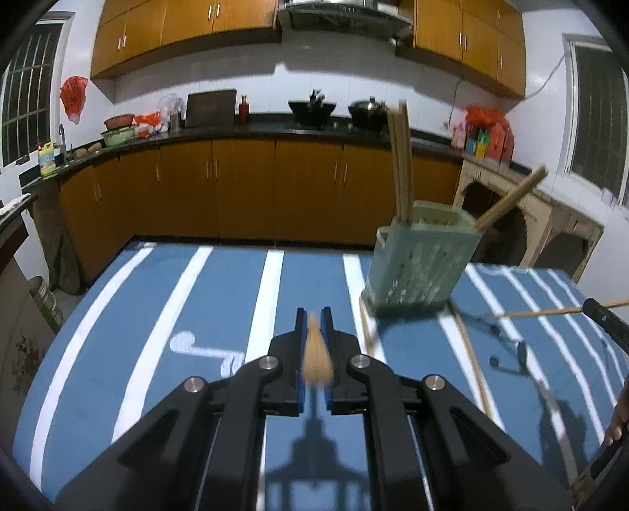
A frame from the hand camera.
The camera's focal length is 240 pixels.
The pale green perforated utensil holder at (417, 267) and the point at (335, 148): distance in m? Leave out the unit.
1.18
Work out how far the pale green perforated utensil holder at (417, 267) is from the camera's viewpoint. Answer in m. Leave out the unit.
0.27
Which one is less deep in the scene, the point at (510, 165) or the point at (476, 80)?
point at (476, 80)
